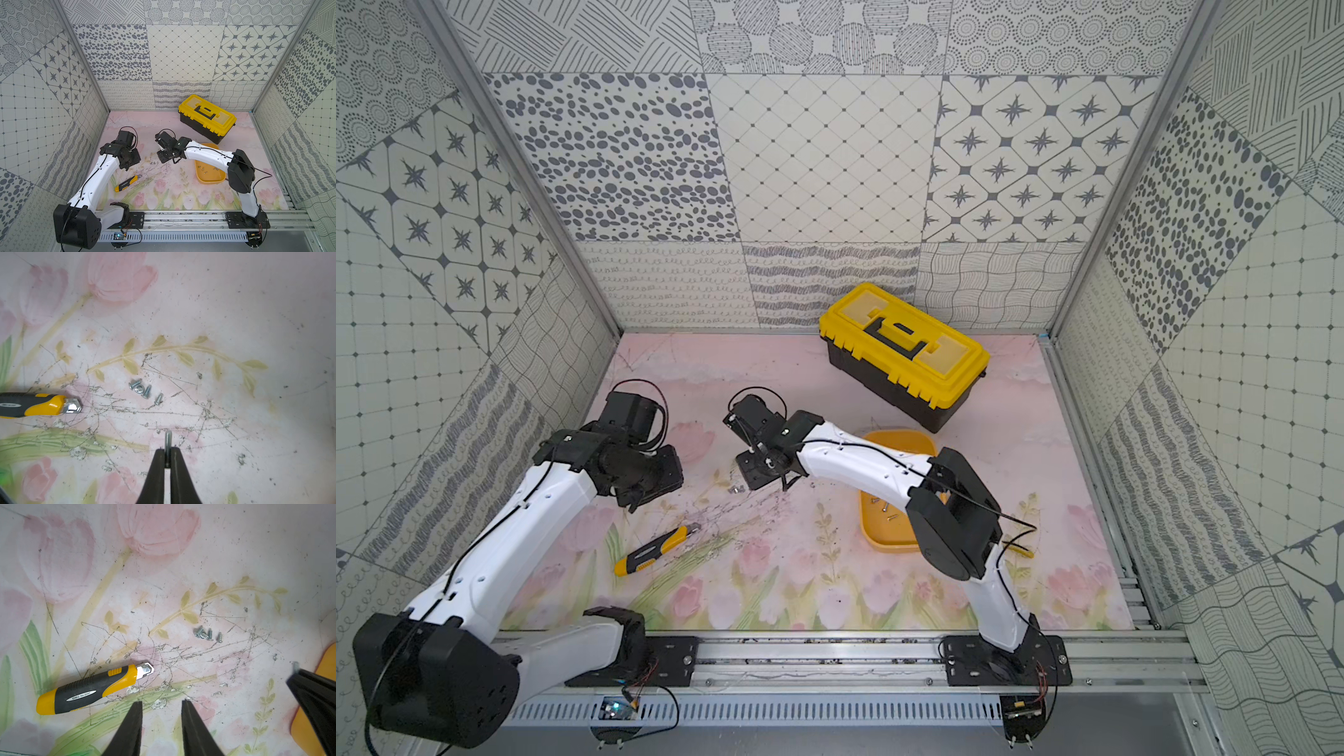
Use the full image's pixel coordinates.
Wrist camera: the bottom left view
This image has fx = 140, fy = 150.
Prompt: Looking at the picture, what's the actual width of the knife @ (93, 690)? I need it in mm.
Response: ~33 millimeters

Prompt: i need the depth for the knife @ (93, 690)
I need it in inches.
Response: ~7.7 inches

